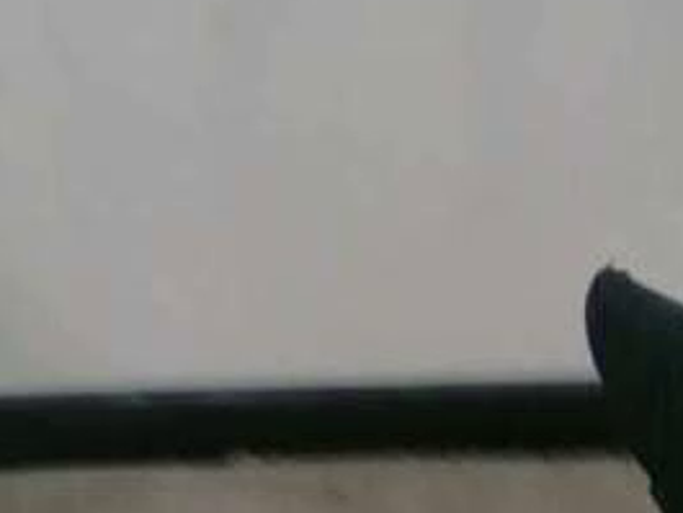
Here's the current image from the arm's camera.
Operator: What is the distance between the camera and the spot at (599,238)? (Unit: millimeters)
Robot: 613 mm.
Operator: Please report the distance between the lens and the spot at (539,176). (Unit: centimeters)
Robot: 59.1 cm.
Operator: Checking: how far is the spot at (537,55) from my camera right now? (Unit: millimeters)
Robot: 560 mm.
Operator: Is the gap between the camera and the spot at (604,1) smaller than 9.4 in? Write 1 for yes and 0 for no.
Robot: 0
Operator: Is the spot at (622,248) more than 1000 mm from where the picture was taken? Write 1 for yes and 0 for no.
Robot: 0
